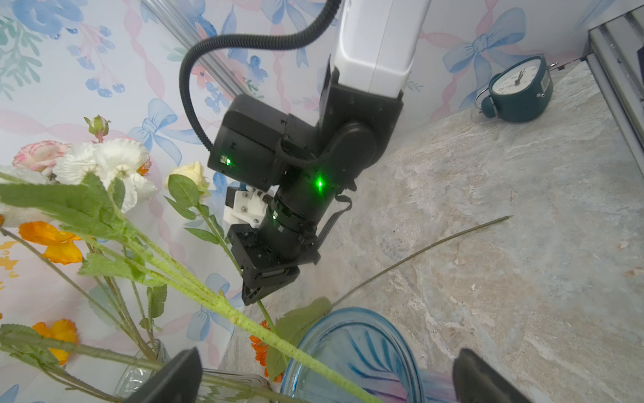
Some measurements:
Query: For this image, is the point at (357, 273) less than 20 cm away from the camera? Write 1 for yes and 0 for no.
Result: 0
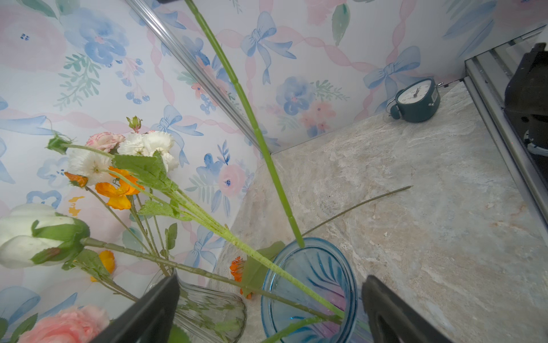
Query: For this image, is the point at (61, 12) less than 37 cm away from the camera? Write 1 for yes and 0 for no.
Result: 0
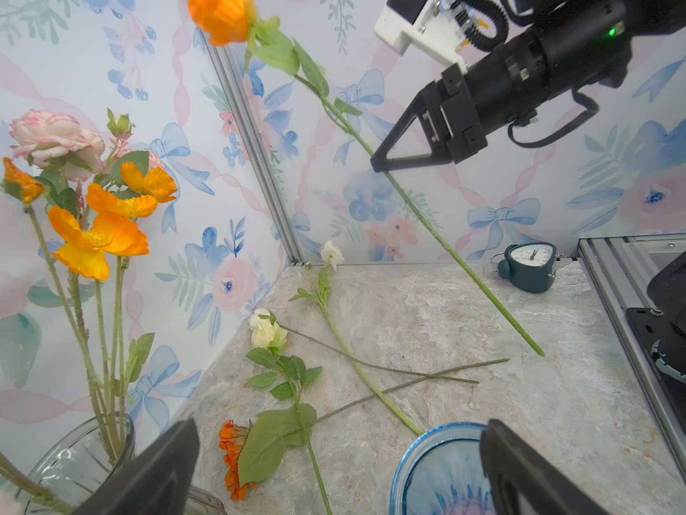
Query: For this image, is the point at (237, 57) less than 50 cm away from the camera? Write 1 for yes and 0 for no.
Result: 0
